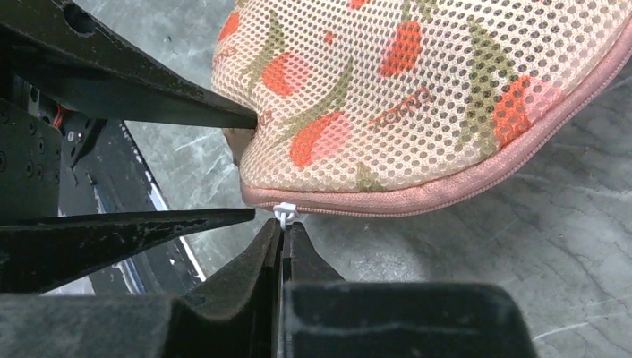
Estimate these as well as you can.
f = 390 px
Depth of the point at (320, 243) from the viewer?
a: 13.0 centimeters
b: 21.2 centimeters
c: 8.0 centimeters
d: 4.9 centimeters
b
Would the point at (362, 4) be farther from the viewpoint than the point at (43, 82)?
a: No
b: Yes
b
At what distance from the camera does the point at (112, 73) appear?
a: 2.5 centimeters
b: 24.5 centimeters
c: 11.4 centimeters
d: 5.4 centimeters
c
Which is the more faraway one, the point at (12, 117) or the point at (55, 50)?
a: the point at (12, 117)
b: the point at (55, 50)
a
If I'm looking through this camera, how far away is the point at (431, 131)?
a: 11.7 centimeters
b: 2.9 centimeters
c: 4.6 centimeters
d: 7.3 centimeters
a
